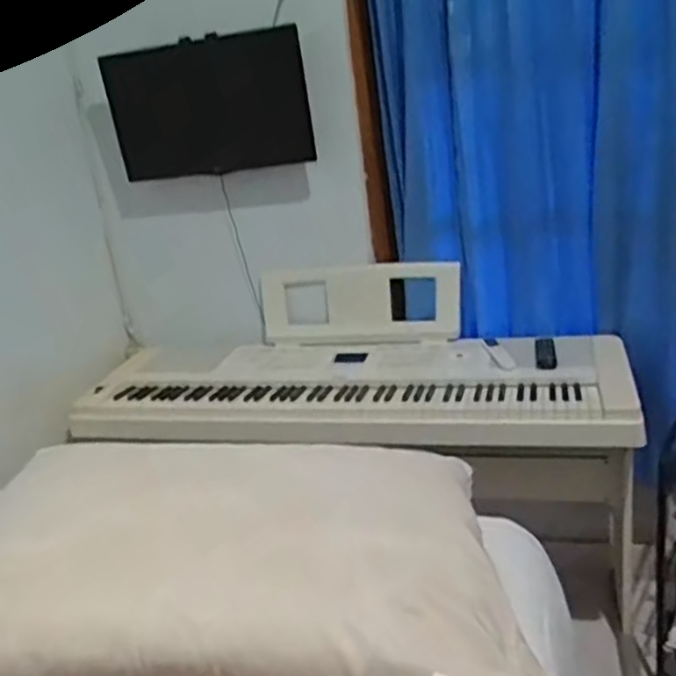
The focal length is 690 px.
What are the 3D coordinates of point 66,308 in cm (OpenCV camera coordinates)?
(-81.9, -8.9, 208.6)

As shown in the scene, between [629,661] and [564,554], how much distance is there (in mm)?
304

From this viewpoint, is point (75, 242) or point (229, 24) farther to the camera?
point (75, 242)

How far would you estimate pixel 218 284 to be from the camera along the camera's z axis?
6.577ft

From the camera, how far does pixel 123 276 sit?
2063mm

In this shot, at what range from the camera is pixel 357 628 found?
59.5cm

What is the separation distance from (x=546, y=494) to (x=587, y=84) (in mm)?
1004

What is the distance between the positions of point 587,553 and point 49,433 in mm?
1593

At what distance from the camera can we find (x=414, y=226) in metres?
1.790

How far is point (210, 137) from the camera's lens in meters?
1.824

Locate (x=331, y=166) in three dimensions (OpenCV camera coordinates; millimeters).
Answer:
(-17, -440, 1776)

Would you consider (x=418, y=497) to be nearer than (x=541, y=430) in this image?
Yes

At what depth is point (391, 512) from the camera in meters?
0.723

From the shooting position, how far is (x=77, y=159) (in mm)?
1955

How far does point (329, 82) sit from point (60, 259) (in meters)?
0.961

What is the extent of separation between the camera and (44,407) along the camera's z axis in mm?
2095

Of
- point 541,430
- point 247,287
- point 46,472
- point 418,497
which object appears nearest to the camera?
point 418,497

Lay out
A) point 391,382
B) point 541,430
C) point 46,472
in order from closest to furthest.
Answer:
1. point 46,472
2. point 541,430
3. point 391,382

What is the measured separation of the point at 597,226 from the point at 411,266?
1.534 feet

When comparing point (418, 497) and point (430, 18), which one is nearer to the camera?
point (418, 497)

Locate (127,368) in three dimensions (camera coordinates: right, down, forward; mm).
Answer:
(-645, 93, 2124)

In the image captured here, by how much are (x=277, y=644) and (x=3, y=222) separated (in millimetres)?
1769

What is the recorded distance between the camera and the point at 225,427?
164.0cm
